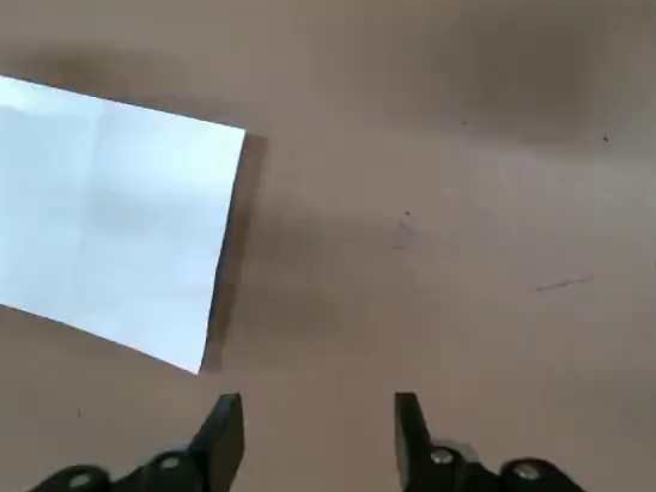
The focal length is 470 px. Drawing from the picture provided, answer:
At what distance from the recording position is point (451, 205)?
14.09 inches

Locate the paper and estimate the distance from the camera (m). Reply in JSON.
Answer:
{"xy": [93, 228], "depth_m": 0.424}

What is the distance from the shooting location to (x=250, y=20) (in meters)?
0.379

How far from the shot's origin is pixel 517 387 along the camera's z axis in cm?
35.8

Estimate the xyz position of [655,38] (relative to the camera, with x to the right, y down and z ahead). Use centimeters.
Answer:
(23.3, -14.8, 31.9)

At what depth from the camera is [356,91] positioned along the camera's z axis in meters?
0.366

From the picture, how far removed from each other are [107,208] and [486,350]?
34.7cm

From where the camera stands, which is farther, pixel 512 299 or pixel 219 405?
pixel 512 299

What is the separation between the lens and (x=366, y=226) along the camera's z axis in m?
0.373

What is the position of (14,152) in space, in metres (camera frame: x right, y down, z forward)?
(-0.287, -0.086, 0.434)

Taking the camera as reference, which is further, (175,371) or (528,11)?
(175,371)

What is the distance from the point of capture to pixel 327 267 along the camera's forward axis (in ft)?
1.257

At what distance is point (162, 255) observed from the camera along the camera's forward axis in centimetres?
41.2

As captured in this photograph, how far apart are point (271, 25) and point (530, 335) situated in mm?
322

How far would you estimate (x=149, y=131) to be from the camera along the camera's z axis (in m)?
0.405

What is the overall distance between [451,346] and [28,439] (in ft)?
1.363

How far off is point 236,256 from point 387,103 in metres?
0.178

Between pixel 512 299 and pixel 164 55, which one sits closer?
pixel 512 299
